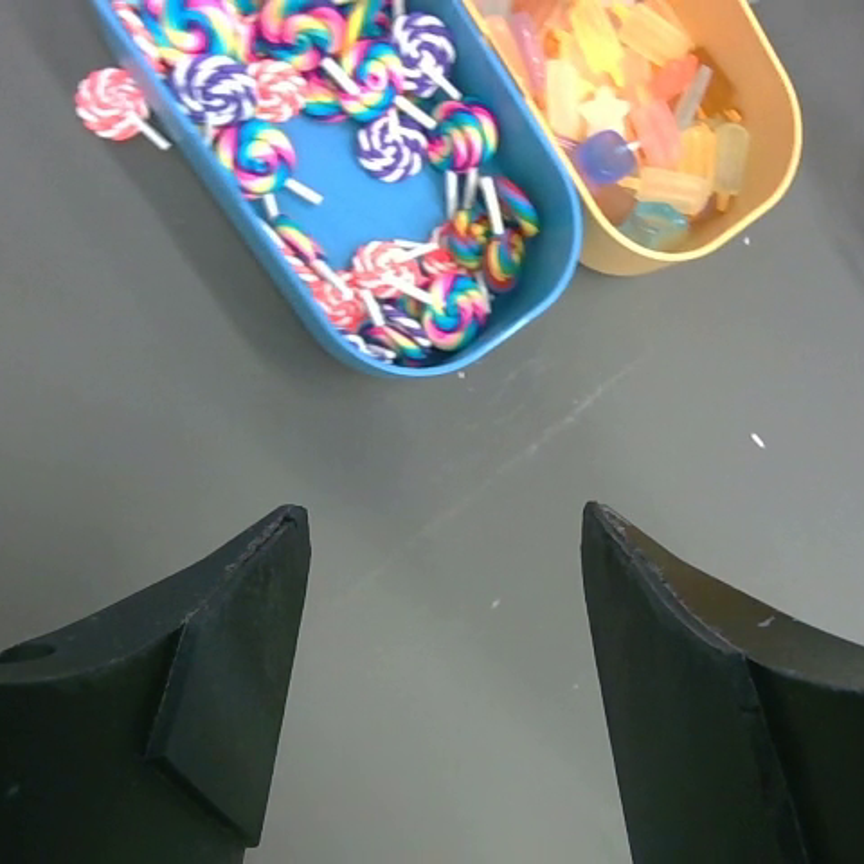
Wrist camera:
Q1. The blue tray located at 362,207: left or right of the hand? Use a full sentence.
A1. Relative to the gripper, the blue tray located at 362,207 is on the left.

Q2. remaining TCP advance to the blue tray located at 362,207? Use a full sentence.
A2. For the fingertips to be even with the blue tray located at 362,207, the arm must advance 0.152 m.

